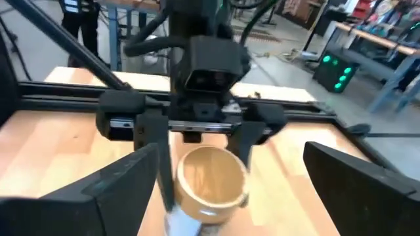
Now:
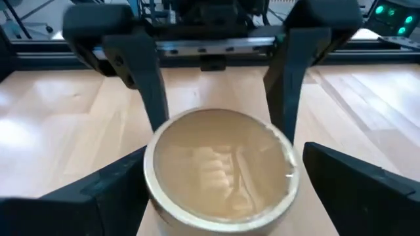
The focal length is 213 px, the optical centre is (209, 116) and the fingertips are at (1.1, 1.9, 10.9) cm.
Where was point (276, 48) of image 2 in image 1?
[233, 131]
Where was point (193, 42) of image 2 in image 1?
[184, 122]
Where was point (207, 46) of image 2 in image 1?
[193, 126]
